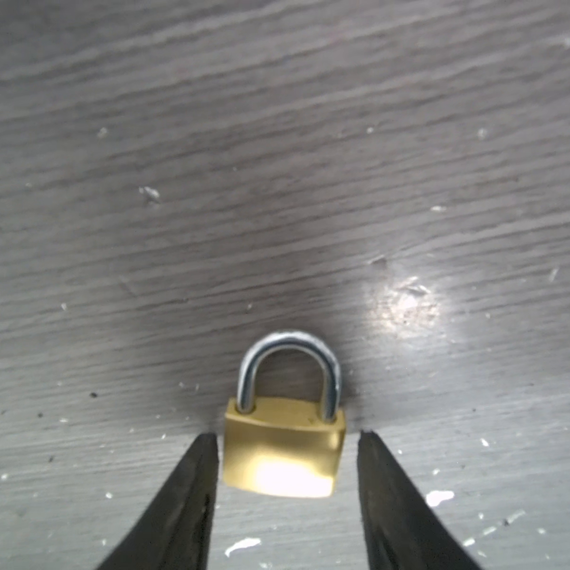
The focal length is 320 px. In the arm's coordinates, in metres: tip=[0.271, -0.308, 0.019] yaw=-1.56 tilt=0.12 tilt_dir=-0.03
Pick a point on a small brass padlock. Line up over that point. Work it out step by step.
Small brass padlock: at (283, 454)
Spot straight below the gripper: (282, 456)
Error right in the picture ≈ 0.000 m
Error up in the picture ≈ 0.003 m
Picture right, in the arm's axes = (cos(yaw), sin(yaw)) = (cos(-1.56), sin(-1.56)) = (0.011, -1.000)
Picture up, in the arm's axes = (-sin(yaw), cos(yaw)) = (1.000, 0.011)
Move = error right * picture right + error up * picture up = 0.000 * (0.011, -1.000) + 0.003 * (1.000, 0.011) = (0.003, 0.000) m
Target = tip + move = (0.271, -0.308) + (0.003, 0.000) = (0.274, -0.308) m
Distance to move = sqrt(0.003^2 + 0.000^2) = 0.003 m
Lined up already (within 0.02 m)? 0.003 < 0.02, so yes
